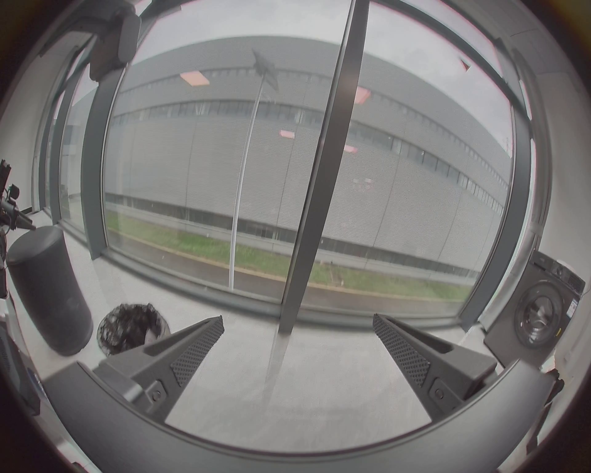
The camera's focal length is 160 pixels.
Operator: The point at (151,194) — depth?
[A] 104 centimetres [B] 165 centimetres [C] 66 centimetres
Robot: [C] 66 centimetres
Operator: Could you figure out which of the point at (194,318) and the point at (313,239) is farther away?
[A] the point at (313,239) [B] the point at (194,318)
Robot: [B] the point at (194,318)
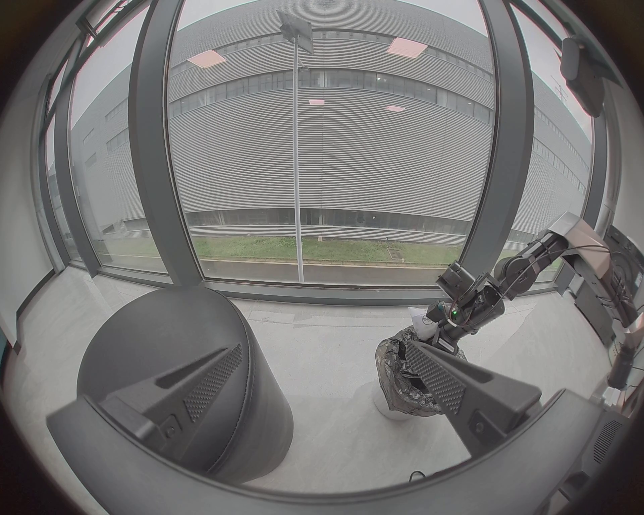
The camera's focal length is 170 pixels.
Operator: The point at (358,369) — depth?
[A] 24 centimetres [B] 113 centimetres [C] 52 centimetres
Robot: [C] 52 centimetres
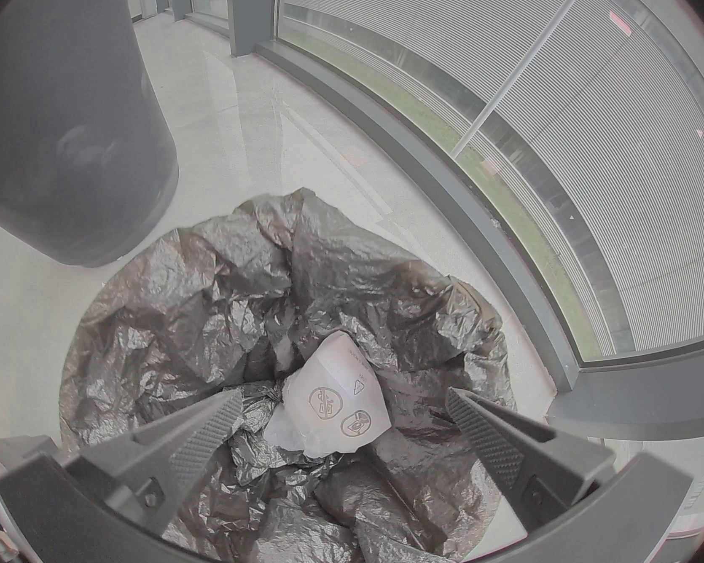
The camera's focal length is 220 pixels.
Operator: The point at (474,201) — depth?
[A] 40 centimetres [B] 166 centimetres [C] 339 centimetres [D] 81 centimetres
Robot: [A] 40 centimetres
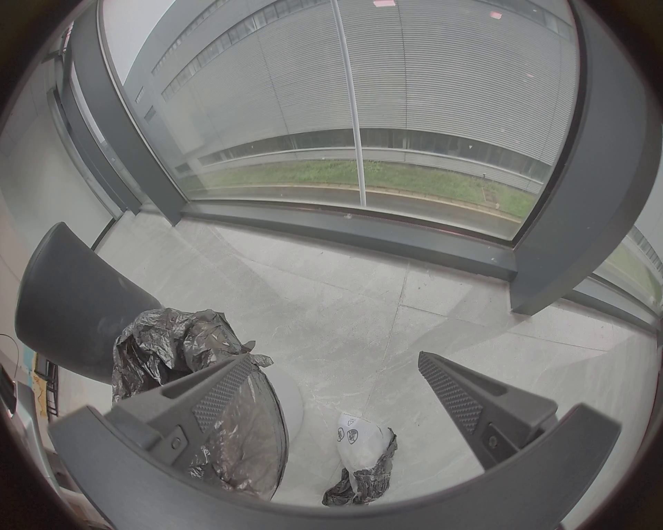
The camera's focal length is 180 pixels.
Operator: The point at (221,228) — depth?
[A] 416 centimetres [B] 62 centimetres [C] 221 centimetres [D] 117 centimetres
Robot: [B] 62 centimetres
